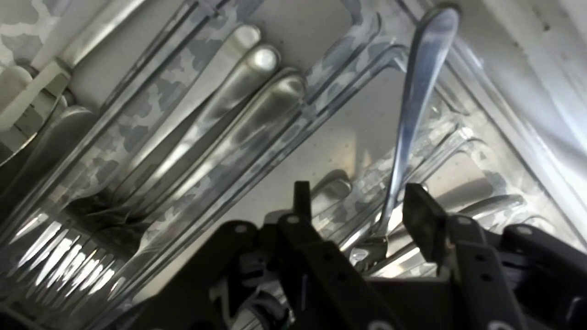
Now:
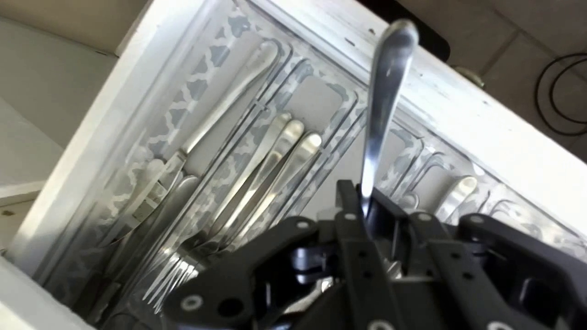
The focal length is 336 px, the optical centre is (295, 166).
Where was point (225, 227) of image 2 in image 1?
[144, 187]
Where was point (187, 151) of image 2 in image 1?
[73, 62]
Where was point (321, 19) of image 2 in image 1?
out of view
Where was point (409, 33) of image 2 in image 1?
moved
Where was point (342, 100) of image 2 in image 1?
[353, 22]
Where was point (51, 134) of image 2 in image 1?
out of view
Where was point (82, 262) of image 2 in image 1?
out of view
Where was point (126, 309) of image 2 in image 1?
out of view
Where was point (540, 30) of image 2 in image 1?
out of view
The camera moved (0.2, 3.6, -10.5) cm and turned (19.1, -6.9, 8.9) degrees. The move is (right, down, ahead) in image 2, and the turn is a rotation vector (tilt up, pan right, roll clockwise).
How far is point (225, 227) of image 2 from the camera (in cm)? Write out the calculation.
In image 1: (144, 187)
Lens distortion: small
Without the rotation = (144, 187) rotated by (-19.1, 6.9, -8.9) degrees = (193, 324)
Shift in y = 324 - 227 = 97 px
Pixels from centre = 324 - 166 = 158 px
Depth = (focal length * move down - pixels from centre * move ahead) / shift = (336 * 3.6 - 158 * (-10.5)) / 97 = (1209.6 - (-1659)) / 97 = 2868.6 / 97 = 29.6 cm
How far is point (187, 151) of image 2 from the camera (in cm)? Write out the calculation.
In image 1: (73, 62)
Lens distortion: small
Without the rotation = (73, 62) rotated by (-19.1, 6.9, -8.9) degrees = (129, 209)
Shift in x = 129 - 187 = -58 px
Pixels from centre = 129 - 295 = -166 px
Depth = (focal length * move right - pixels from centre * move ahead) / shift = (336 * 0.2 - (-166) * (-10.5)) / (-58) = (67.2 - 1743) / (-58) = -1675.8 / (-58) = 28.9 cm
